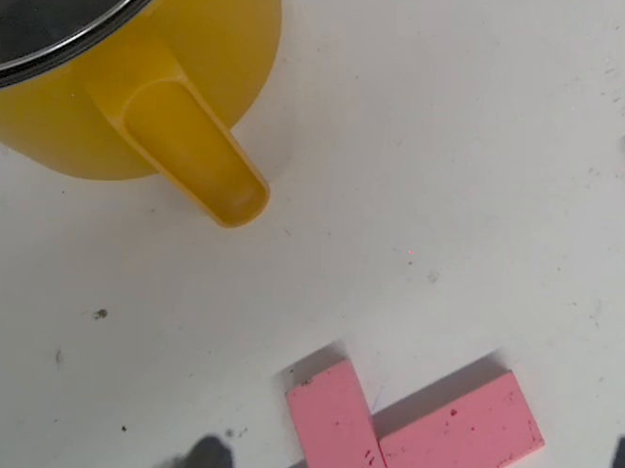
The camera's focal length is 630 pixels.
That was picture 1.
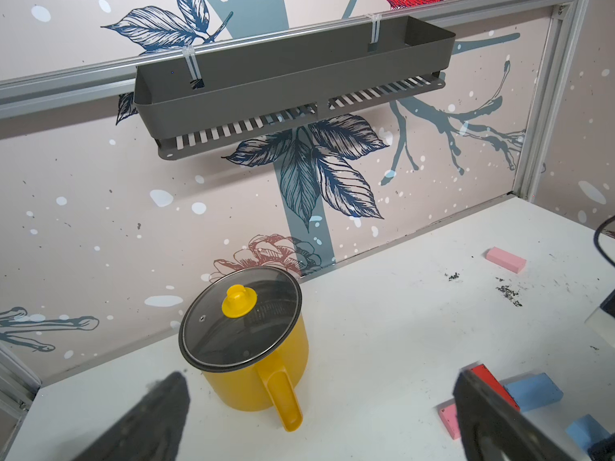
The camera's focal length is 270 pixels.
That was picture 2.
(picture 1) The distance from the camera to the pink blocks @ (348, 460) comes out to 27.1 cm.
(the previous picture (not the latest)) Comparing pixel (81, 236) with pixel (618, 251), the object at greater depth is pixel (81, 236).
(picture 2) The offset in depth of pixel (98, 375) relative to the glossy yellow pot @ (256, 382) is 15.9 cm.
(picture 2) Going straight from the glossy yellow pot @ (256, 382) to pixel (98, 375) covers 35.2 cm.
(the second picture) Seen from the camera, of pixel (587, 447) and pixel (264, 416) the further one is pixel (264, 416).
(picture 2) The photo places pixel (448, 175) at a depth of 66.0 cm.
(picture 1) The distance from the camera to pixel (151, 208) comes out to 33.8 cm.
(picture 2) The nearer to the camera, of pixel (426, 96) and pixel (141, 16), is pixel (141, 16).
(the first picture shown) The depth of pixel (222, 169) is 25.9 cm.
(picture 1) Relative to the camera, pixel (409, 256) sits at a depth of 29.9 cm.
